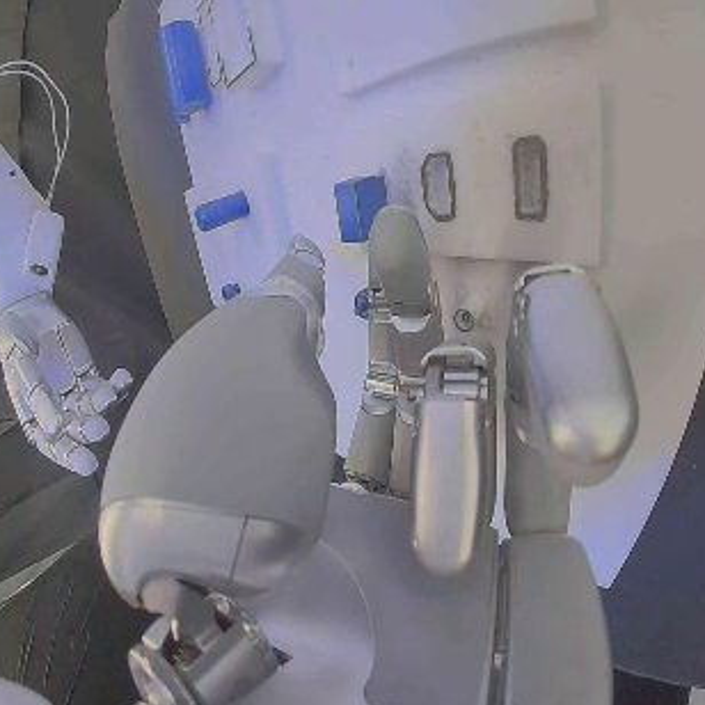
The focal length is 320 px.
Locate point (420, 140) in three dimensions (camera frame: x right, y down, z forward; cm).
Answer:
(2.9, -7.0, 11.5)

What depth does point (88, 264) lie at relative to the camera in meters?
0.761

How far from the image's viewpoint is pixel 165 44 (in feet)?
0.541

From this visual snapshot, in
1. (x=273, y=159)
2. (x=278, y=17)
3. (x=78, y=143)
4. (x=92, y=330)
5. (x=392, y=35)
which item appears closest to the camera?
(x=392, y=35)

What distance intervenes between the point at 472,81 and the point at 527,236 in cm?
5.2

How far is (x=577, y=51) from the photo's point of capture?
68 mm

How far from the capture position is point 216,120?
0.687 ft

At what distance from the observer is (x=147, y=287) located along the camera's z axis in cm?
95.8

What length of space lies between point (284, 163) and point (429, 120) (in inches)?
4.11

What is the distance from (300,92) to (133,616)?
1036mm

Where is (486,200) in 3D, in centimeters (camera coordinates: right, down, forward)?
(5.2, -4.6, 10.8)

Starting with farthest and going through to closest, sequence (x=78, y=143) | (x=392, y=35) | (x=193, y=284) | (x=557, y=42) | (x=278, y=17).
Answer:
(x=78, y=143) → (x=193, y=284) → (x=278, y=17) → (x=392, y=35) → (x=557, y=42)

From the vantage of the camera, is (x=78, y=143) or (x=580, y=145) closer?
(x=580, y=145)

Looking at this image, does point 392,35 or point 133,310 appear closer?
point 392,35

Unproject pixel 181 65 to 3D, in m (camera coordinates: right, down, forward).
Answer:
(-0.130, -0.174, 0.173)

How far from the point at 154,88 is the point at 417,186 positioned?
372 mm

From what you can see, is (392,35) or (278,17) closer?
(392,35)

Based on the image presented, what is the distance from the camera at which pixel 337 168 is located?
15.4 centimetres

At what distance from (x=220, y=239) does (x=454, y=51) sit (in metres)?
0.226

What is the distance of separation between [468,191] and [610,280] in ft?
0.204

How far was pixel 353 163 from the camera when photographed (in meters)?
0.144

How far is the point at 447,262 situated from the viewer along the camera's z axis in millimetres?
139

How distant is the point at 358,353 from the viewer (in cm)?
21.0
